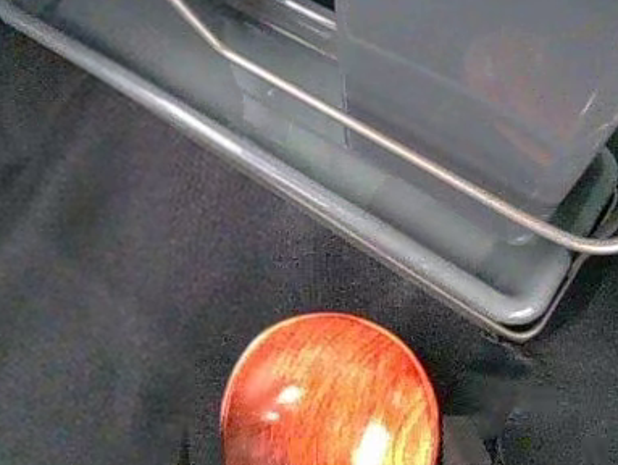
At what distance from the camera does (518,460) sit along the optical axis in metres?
0.20

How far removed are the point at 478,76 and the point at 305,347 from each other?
0.10 meters

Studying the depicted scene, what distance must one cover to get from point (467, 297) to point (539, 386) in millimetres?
38

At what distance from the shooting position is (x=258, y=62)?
239mm

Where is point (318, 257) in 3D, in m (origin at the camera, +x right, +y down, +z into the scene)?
(0.003, 0.008, 0.216)

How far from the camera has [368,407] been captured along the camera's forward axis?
0.599 feet

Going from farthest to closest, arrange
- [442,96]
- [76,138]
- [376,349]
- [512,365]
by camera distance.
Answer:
1. [76,138]
2. [512,365]
3. [376,349]
4. [442,96]

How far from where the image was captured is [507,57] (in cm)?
11.1

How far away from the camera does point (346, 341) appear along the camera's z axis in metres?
0.18

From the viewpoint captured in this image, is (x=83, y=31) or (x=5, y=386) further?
(x=83, y=31)

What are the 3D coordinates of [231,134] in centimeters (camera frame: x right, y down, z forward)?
(-2.7, -3.3, 21.5)

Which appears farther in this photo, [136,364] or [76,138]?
[76,138]

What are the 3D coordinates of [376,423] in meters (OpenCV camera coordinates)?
(0.019, 0.054, 0.182)

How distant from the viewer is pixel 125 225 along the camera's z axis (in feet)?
0.74

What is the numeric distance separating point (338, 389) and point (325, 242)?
0.05 meters

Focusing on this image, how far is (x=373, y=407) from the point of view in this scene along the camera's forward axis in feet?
0.60

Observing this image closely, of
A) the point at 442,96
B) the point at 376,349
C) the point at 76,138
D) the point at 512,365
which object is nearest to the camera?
the point at 442,96

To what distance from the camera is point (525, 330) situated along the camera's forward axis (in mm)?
204

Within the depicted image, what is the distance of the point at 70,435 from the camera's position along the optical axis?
0.675 ft

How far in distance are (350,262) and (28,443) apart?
4.80 inches

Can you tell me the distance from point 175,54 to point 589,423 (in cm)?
18.9

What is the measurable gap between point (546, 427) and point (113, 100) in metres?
0.19

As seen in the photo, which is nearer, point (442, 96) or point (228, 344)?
point (442, 96)
